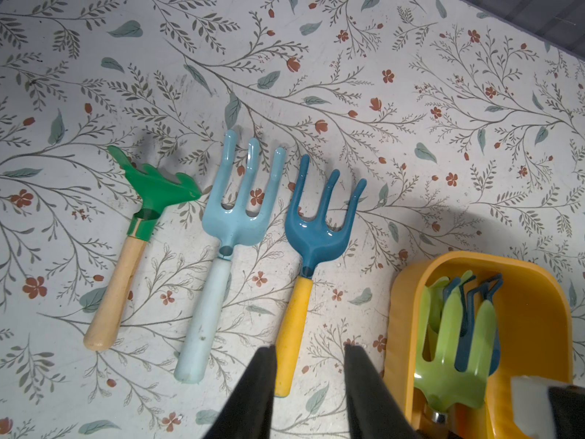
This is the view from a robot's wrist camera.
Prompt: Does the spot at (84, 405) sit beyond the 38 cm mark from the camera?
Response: No

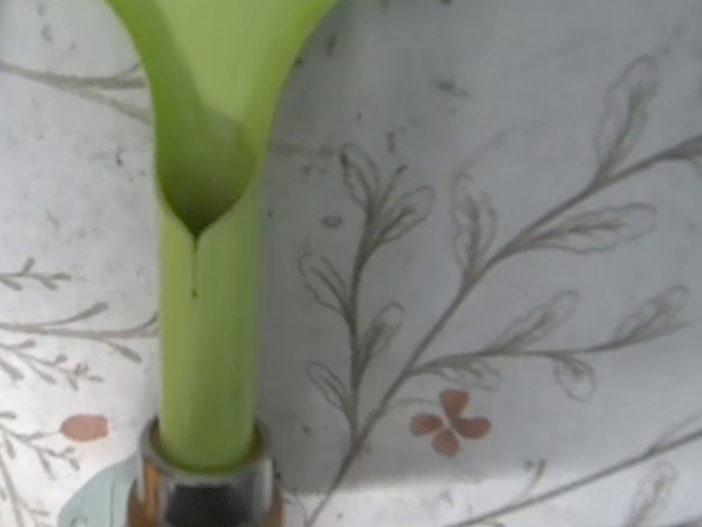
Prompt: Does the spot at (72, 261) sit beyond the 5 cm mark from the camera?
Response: Yes

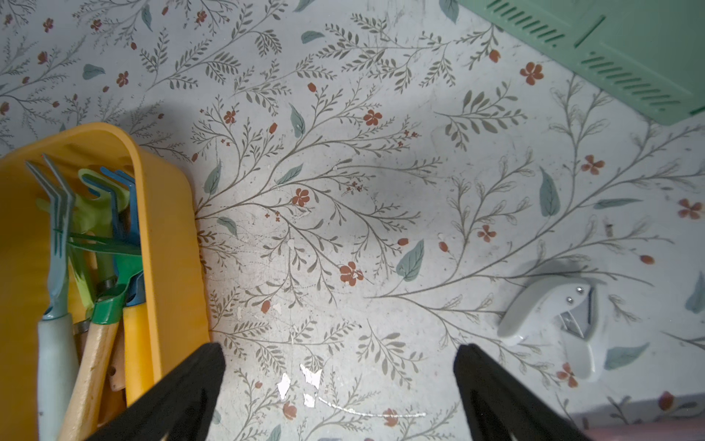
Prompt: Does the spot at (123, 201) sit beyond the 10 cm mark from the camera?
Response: Yes

